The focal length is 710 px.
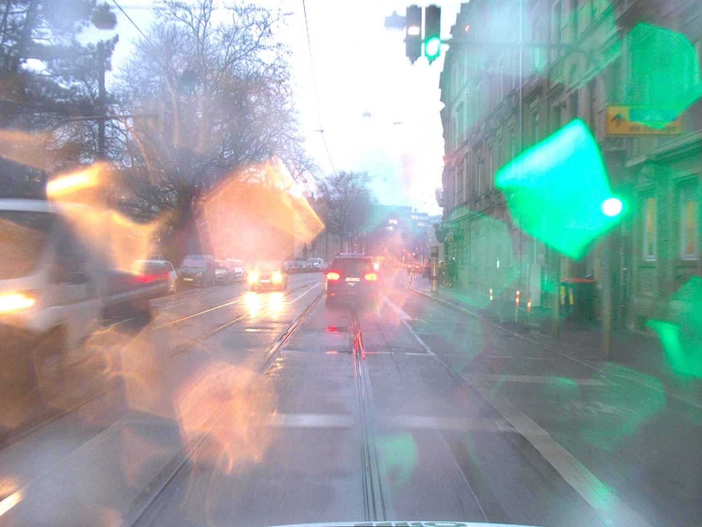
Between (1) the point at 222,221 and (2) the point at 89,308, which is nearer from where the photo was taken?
(2) the point at 89,308

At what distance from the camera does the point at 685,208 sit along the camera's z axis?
1472 centimetres

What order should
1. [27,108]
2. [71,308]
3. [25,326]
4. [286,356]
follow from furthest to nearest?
[27,108], [286,356], [71,308], [25,326]

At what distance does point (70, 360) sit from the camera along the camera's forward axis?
26.6 ft

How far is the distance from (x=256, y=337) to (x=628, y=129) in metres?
7.91

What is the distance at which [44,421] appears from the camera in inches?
299

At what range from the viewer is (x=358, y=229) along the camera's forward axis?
933 inches

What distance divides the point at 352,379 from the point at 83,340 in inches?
134

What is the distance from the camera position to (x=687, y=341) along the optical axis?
548 inches

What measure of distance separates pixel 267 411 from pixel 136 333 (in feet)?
15.4

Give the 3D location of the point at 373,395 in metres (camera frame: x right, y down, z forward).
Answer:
(0.26, 1.48, 8.35)

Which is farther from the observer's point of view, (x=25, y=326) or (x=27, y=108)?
(x=27, y=108)

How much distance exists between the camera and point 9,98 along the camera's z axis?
35.0 m

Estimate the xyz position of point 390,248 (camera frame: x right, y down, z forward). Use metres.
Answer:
(1.34, -0.47, 23.84)

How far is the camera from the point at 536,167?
492 inches

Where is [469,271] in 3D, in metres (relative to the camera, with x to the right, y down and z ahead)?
(6.73, 0.42, 39.98)

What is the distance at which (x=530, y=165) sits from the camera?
1252 cm

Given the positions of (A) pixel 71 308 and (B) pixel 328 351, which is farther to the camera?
(B) pixel 328 351

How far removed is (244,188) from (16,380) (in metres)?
49.5

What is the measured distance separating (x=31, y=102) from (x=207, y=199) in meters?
22.6

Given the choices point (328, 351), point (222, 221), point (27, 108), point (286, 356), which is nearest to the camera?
point (286, 356)

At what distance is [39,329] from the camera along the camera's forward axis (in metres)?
7.73

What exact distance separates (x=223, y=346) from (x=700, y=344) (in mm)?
9023
